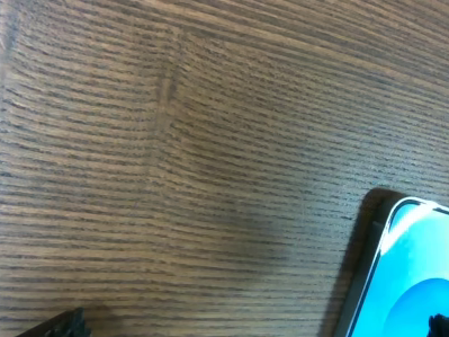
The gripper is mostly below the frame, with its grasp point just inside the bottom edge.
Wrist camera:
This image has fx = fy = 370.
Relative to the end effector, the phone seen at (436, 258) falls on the right.
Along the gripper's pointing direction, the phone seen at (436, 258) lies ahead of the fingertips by 0.04 meters.
